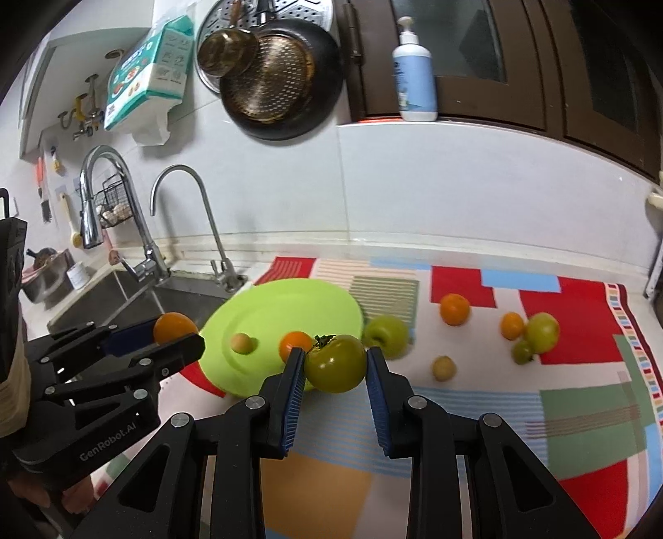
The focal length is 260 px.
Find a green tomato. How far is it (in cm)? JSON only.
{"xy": [335, 367], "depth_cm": 10.4}
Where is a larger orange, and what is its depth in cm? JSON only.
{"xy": [454, 307], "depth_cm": 29.3}
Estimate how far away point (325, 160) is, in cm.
38.5
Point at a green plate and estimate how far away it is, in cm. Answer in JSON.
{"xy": [272, 309], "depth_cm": 37.1}
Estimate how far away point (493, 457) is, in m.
0.04
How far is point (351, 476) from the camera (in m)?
0.17
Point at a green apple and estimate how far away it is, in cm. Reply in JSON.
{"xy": [388, 332], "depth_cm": 25.9}
